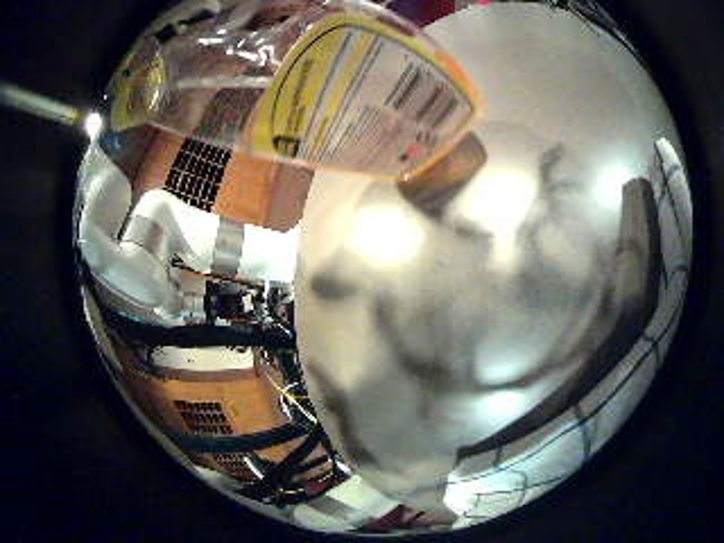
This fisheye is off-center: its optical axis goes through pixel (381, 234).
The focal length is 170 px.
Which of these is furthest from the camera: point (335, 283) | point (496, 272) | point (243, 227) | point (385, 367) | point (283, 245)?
point (283, 245)

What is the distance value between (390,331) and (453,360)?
0.048 metres

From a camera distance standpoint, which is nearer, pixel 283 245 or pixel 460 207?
pixel 460 207

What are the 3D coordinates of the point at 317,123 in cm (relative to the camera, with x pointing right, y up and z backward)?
(-3.1, 4.9, -6.7)

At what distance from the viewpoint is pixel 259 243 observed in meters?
0.239

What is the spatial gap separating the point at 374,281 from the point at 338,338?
0.068 m

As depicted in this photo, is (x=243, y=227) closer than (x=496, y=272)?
No

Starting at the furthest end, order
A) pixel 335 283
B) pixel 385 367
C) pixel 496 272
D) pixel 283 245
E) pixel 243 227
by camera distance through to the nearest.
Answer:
pixel 283 245, pixel 243 227, pixel 335 283, pixel 385 367, pixel 496 272

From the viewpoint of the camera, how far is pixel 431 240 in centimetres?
11.0

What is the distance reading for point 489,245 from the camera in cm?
8.9

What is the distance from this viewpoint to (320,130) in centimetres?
7.0

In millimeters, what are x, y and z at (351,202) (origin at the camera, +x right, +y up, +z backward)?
(-32, 27, -161)

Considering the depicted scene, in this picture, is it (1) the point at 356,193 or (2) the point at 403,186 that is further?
(1) the point at 356,193

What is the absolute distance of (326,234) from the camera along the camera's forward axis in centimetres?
17.3

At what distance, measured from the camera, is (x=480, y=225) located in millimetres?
94

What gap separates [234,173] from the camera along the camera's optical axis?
1.990 meters

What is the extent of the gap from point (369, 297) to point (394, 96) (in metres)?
0.129

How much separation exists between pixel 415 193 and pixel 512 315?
4.06 inches

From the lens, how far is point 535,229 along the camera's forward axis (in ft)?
0.248

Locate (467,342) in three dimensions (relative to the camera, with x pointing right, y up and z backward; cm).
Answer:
(4.8, -6.6, -8.1)

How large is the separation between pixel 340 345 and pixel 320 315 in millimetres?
38

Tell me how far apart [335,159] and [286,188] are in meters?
2.570

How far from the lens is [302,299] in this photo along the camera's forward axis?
175mm
